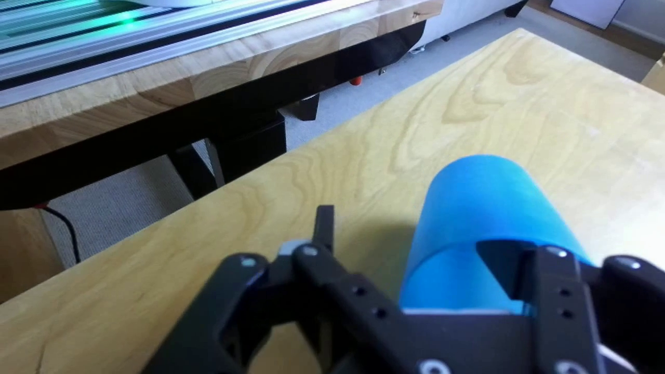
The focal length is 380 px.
How much distance separates the camera from the blue cup at pixel (480, 202)?
=> Close to 0.162 meters.
For the spot at pixel (510, 212) and the spot at pixel (123, 225), which is farther from the camera?
=> My answer is the spot at pixel (123, 225).
Give me the depth of the spot at pixel (163, 257).
=> 0.212 meters.
quick check: the spot at pixel (302, 88) or the spot at pixel (570, 30) closer to cam?
=> The closer one is the spot at pixel (302, 88).
What's the camera's distance to the spot at pixel (110, 179)?
=> That's 1.215 meters.
If I'm looking through this camera, how far away is the spot at pixel (72, 242)?
=> The camera is 1.063 meters from the spot at pixel (72, 242).
